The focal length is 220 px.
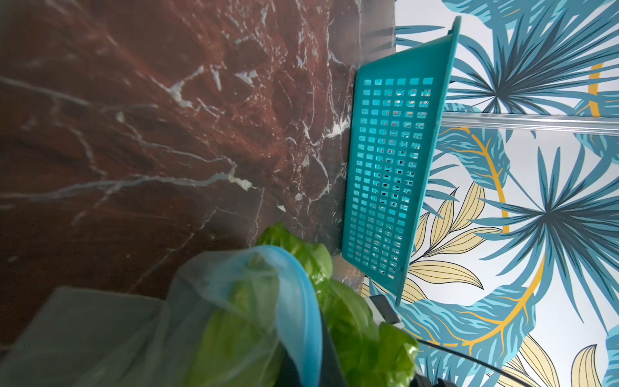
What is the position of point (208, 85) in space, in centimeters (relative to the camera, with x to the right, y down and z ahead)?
(-4.7, -4.7, 10.1)

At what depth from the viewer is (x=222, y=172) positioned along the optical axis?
0.388 feet

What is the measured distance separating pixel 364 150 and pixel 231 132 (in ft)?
0.696

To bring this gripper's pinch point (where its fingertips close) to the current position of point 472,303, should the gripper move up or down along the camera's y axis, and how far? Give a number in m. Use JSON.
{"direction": "down", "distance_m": 0.263}

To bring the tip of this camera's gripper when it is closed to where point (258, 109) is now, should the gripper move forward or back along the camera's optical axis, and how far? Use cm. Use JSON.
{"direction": "forward", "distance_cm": 3.9}

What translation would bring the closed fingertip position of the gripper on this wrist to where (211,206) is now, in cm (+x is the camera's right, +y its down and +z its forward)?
(-5.2, -4.4, 2.0)

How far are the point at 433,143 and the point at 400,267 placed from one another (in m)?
0.156

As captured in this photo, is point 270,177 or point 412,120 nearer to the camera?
point 270,177

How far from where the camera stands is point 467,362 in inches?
24.78

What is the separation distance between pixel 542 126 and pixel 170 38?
38.44 inches

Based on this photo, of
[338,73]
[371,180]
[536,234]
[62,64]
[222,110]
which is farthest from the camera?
[536,234]

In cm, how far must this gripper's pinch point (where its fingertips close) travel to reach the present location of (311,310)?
1.8

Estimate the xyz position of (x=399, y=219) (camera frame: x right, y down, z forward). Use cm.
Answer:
(11.7, 3.2, 28.1)

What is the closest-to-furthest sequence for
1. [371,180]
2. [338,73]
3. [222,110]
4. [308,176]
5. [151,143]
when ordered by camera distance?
[151,143], [222,110], [308,176], [338,73], [371,180]

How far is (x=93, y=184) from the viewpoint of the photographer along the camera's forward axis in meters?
0.071

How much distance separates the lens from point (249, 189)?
140mm

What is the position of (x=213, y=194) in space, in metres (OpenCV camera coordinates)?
(-0.051, 0.001, 0.115)

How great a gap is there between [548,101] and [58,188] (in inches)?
37.63

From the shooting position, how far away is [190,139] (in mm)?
98

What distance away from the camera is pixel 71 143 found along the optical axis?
0.065 meters

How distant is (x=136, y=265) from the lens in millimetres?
87

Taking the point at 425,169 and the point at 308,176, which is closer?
the point at 308,176

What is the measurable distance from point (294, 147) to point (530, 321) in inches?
32.78

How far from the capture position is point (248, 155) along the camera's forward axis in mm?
134

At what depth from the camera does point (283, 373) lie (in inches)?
2.43

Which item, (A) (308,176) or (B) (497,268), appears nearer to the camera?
(A) (308,176)

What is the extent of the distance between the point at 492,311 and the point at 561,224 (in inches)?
11.85
